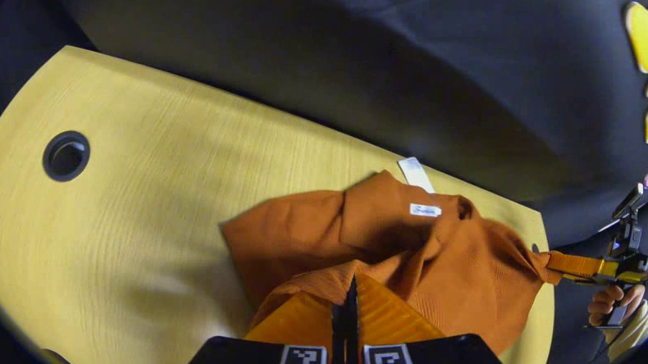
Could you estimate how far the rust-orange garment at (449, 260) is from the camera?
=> 0.229 m, roughly.
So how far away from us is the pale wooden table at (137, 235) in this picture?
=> It's about 0.159 m away.
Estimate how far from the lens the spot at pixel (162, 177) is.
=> Roughly 0.190 m.
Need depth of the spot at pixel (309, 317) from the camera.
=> About 0.097 m.
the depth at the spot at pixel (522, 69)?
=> Close to 0.114 m.
